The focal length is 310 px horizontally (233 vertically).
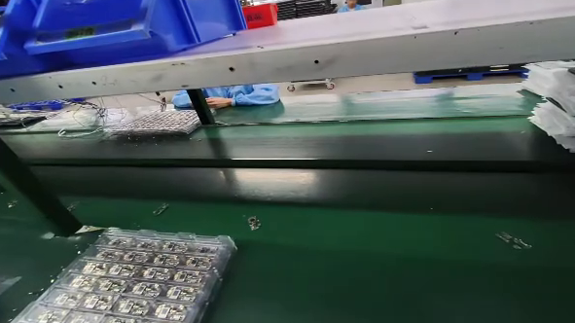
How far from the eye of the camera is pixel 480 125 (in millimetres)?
979

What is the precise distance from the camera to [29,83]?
1.471ft

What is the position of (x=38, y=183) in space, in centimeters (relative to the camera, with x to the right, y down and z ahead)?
(-50.1, 5.7, 63.2)

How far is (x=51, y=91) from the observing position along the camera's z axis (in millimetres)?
446

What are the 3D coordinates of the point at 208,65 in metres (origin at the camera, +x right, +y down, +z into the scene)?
(-0.095, -0.152, 0.354)

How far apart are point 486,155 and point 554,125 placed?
182mm

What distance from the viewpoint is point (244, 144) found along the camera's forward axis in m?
1.116

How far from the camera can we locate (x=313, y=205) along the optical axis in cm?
71.4

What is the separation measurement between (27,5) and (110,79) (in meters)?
0.183

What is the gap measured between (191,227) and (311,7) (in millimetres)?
2992

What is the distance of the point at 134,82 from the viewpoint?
0.401 metres

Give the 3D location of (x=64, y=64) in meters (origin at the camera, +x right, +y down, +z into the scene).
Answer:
(-0.359, -0.206, 0.472)

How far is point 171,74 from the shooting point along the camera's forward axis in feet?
1.235

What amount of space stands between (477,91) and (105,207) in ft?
4.876

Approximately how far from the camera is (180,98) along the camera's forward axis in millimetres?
1521

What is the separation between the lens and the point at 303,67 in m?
0.330
